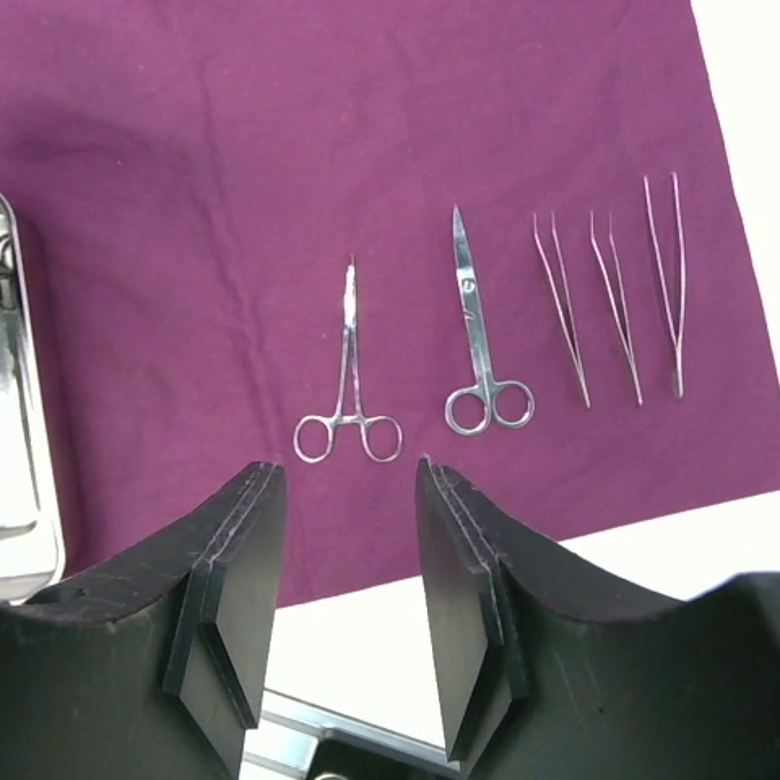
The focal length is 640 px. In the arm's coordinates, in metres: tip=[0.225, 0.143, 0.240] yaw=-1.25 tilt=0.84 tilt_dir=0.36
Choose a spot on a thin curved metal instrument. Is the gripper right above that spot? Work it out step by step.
Thin curved metal instrument: pixel (348, 358)
Spot straight below the gripper: (360, 406)
Error right in the picture ≈ -0.006 m
Error up in the picture ≈ 0.028 m
Picture right, in the arm's axes = (cos(yaw), sin(yaw)) = (cos(-1.25), sin(-1.25)) = (0.315, -0.949)
Picture up, in the arm's axes = (-sin(yaw), cos(yaw)) = (0.949, 0.315)
Move = error right · picture right + error up · picture up = -0.006 · (0.315, -0.949) + 0.028 · (0.949, 0.315) = (0.025, 0.015) m
New position = tip + move = (0.225, 0.143) + (0.025, 0.015) = (0.250, 0.158) m
Length of the move = √(0.025² + 0.015²) = 0.029 m
Lined up (within 0.02 m)? 0.029 ≥ 0.02, so no
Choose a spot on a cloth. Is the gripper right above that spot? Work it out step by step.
Cloth: pixel (200, 155)
Spot straight below the gripper: (360, 406)
Error right in the picture ≈ -0.096 m
Error up in the picture ≈ 0.150 m
Picture right, in the arm's axes = (cos(yaw), sin(yaw)) = (cos(-1.25), sin(-1.25)) = (0.315, -0.949)
Picture up, in the arm's axes = (-sin(yaw), cos(yaw)) = (0.949, 0.315)
Move = error right · picture right + error up · picture up = -0.096 · (0.315, -0.949) + 0.150 · (0.949, 0.315) = (0.112, 0.138) m
New position = tip + move = (0.225, 0.143) + (0.112, 0.138) = (0.337, 0.281) m
Length of the move = √(0.112² + 0.138²) = 0.178 m
Lined up (within 0.02 m)? 0.178 ≥ 0.02, so no
